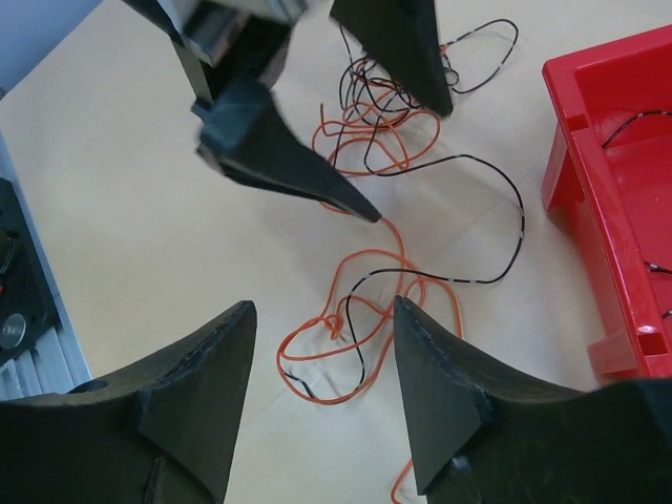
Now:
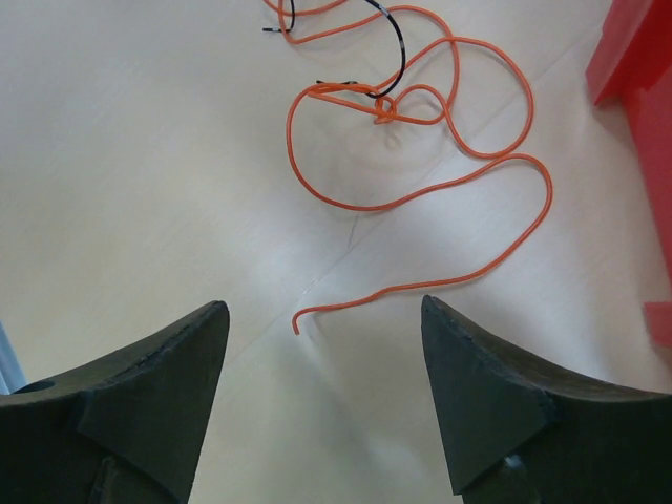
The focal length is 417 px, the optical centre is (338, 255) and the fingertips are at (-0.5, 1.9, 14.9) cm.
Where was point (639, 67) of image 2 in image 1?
[572, 187]
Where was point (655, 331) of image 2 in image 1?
[596, 365]
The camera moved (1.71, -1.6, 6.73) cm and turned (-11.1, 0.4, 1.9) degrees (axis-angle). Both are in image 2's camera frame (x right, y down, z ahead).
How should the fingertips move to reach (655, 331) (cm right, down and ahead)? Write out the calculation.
Match in image 1: (596, 365)
Lens distortion: small
Corrected for the turn = (596, 365) rotated by (11.1, -0.4, -1.9) degrees = (587, 273)
Shift in x = 587 - 655 = -68 px
Pixels from centre = 587 - 338 = 249 px
Depth = (focal length · move right - pixels from centre · move ahead) / shift = (417 · 1.71 - 249 · 6.73) / (-68) = (713.07 - 1675.77) / (-68) = -962.7 / (-68) = 14.2 cm
Right of the camera ≈ 11.0 cm
Down from the camera ≈ 2.6 cm
From the fingertips = (right, down, depth) - fingertips = (11.0, 2.6, 14.2) - (-0.5, 1.9, 14.9) = (11.5, 0.7, -0.7) cm
Is that point where the fingertips would close? no
